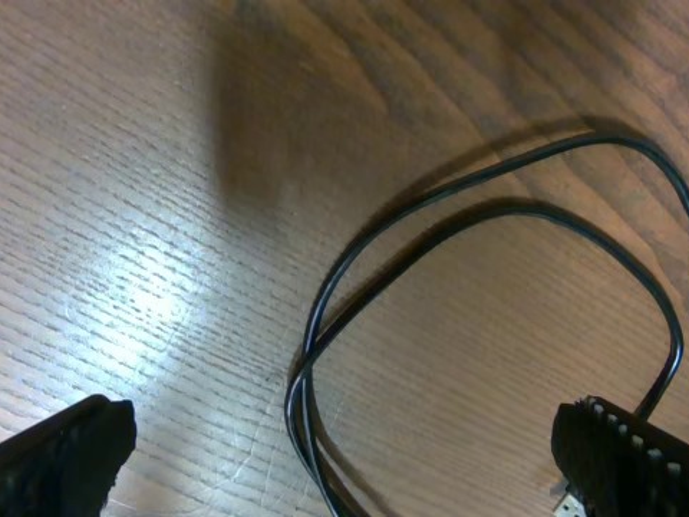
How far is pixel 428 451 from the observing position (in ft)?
0.69

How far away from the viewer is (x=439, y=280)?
18.7 centimetres

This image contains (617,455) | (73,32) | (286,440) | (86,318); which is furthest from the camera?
(286,440)

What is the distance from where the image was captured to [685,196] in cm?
19.0

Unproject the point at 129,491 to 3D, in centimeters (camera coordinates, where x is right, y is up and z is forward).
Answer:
(-9.1, -9.9, 19.6)

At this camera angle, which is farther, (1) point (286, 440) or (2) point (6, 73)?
(1) point (286, 440)

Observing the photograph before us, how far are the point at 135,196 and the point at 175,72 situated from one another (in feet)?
0.14

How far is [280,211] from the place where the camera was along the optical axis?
0.17 m

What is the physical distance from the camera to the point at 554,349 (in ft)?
0.67

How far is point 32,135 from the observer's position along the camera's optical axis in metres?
0.15

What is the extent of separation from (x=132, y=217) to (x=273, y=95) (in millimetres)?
65

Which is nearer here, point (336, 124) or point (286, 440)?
point (336, 124)

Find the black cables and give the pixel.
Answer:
(461, 224)

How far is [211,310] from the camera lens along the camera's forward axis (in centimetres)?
17.8

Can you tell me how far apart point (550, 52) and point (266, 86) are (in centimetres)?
10.3

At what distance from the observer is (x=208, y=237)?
0.17 metres

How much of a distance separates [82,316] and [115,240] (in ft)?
0.11

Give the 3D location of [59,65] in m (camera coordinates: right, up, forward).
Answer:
(-0.091, 0.061, 0.147)
